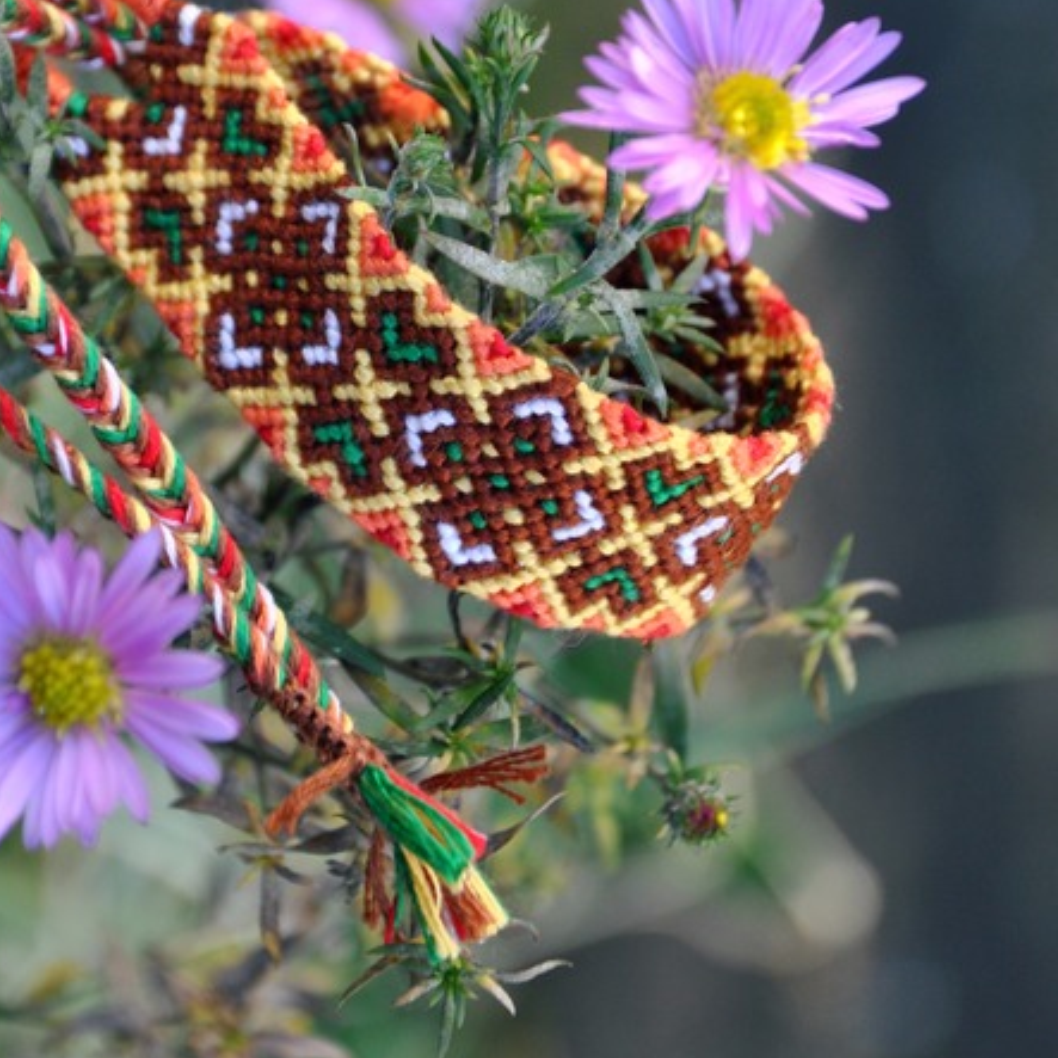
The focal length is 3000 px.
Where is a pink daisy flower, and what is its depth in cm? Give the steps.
Location: (743, 91)
Endpoints: (586, 63), (892, 115)
Size in the image = √((892 − 586)² + (115 − 63)²) = 310 px
Physical size ≈ 2.6 cm
Depth = focal length × physical size / size in the image = 3000 × 2.6 / 310 = 25.2 cm
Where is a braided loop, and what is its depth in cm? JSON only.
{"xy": [94, 380], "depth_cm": 24.8}
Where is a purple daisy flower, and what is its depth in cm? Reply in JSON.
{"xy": [51, 677], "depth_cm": 25.8}
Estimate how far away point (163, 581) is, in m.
0.253
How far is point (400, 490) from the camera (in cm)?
25.0
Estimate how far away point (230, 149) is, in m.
0.260
